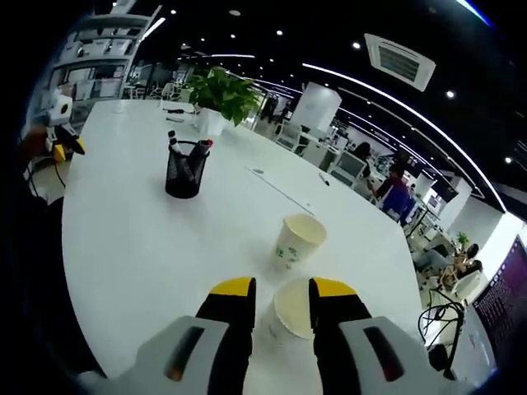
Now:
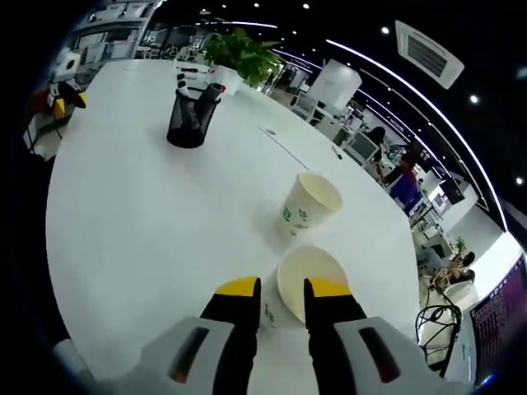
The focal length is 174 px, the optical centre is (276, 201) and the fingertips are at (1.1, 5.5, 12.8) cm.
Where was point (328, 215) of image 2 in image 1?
[314, 248]
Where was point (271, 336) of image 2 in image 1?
[275, 350]
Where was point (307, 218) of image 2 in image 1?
[297, 253]
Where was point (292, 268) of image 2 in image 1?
[287, 296]
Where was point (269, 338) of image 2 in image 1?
[275, 352]
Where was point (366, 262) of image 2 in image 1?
[360, 280]
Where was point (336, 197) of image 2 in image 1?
[321, 231]
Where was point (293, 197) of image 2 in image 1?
[283, 239]
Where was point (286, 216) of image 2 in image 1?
[279, 253]
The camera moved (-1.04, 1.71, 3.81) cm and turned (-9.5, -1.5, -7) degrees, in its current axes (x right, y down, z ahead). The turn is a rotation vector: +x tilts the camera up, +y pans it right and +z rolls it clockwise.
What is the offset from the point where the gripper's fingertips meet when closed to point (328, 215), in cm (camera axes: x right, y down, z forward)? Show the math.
In image 1: (314, 248)
Lens distortion: small
Without the rotation = (314, 248) rotated by (9.5, 1.5, 7) degrees = (313, 223)
Parallax in x = 313 − 328 = -15 px
Pixels from centre = 313 − 276 = 37 px
Depth = (focal length × move right − pixels from centre × move ahead) / parallax = (174 × (-1.04) − 37 × 3.81) / (-15) = (-180.96 − 140.97) / (-15) = -321.93 / (-15) = 21.5 cm
Right of the camera = (x − centre x) × depth / focal length = (328 − 276) × 21.5 / 174 = 6.4 cm
Down from the camera = (y − centre y) × depth / focal length = (215 − 201) × 21.5 / 174 = 1.7 cm
Offset = (right, down, depth) − fingertips = (6.4, 1.7, 21.5) − (1.1, 5.5, 12.8) = (5.3, -3.8, 8.7) cm
Between the fingers? no
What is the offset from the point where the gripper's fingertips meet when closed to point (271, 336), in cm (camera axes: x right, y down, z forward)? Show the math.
In image 1: (275, 350)
Lens distortion: too large to triangulate
Estimated depth ≈ 14.1 cm
Right of the camera ≈ -0.6 cm
Down from the camera ≈ 14.0 cm
Offset = (right, down, depth) − fingertips = (-0.6, 14.0, 14.1) − (1.1, 5.5, 12.8) = (-1.7, 8.5, 1.3) cm
Between the fingers? no
